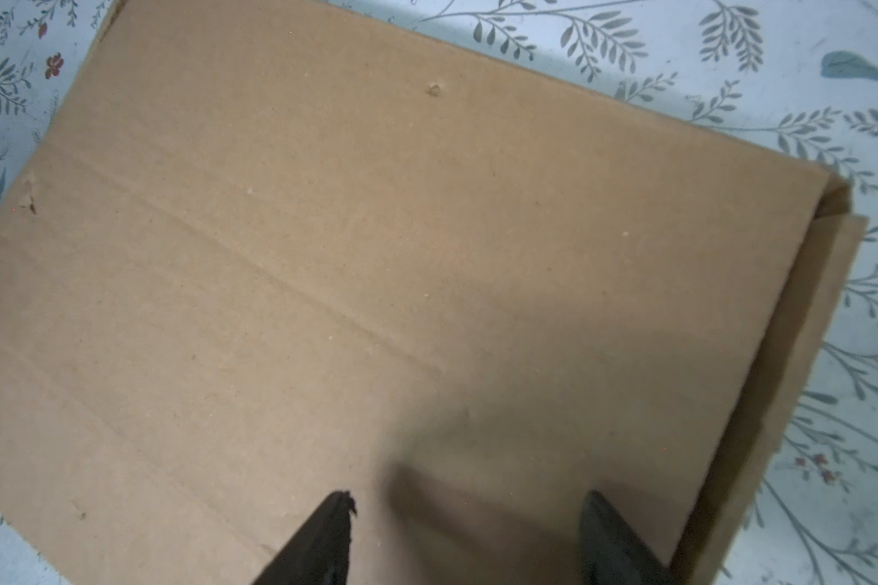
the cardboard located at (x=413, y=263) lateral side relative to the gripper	left
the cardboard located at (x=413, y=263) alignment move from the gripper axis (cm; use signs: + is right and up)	[-1.5, 4.4]
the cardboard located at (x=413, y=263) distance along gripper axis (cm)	4.8
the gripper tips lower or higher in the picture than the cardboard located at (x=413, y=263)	lower
